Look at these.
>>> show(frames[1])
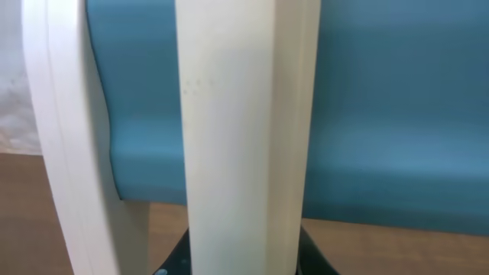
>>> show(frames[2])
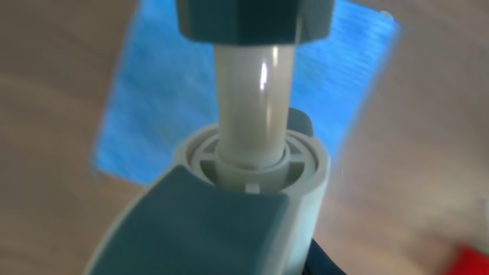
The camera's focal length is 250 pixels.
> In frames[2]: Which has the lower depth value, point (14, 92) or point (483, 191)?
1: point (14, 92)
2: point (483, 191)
1
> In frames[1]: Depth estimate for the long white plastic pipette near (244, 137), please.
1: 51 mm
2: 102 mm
1
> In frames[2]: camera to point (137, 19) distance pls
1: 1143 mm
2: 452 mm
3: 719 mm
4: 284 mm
4
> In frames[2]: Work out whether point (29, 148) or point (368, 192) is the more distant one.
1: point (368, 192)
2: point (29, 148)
1
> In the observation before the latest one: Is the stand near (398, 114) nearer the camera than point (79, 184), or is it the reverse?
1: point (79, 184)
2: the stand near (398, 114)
2
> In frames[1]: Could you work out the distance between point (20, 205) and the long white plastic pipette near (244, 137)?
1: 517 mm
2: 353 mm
1
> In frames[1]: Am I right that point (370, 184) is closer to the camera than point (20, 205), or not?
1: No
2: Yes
2
